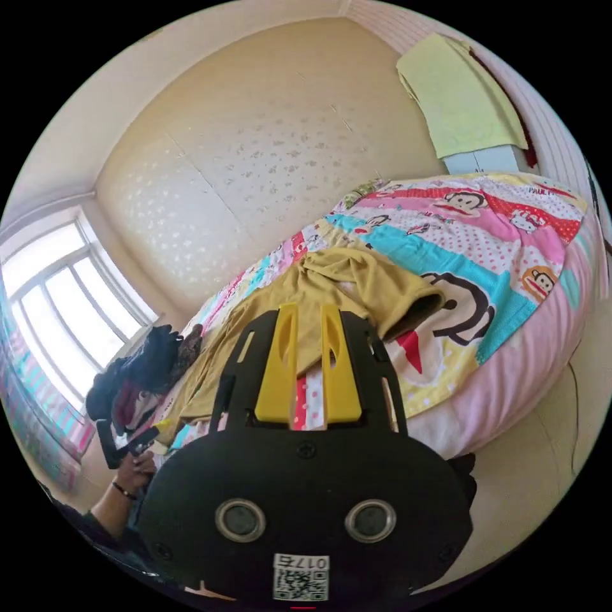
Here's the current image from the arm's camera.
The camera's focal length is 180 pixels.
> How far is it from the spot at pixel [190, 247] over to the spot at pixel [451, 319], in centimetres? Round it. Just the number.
225
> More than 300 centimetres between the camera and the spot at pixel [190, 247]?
No.
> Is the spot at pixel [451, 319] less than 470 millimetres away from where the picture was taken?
Yes.
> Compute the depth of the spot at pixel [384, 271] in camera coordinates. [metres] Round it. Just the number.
0.33
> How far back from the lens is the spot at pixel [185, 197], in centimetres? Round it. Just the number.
139
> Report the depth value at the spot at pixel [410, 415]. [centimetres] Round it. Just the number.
16
